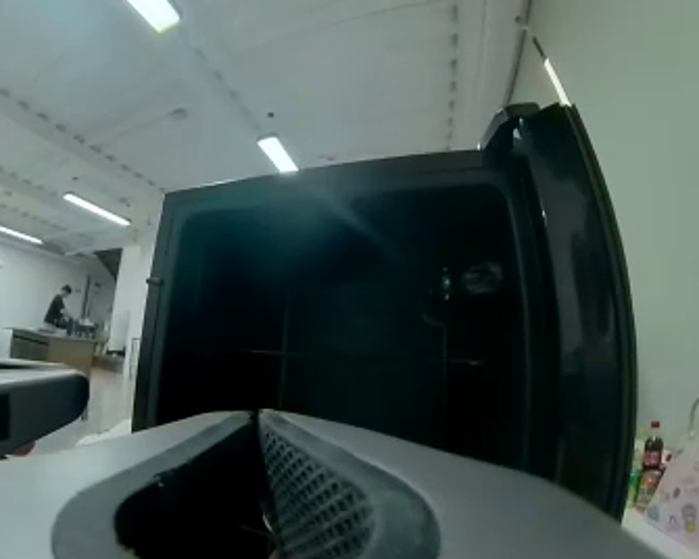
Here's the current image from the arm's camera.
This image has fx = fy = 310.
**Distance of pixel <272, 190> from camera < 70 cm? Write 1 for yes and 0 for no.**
1

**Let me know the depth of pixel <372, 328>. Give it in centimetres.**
~56.1 cm

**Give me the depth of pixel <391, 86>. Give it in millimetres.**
~2661 mm

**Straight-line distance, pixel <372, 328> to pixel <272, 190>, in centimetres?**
~33.7 cm

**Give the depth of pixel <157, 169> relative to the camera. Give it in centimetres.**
~350.2 cm

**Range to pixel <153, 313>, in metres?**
~0.286 m

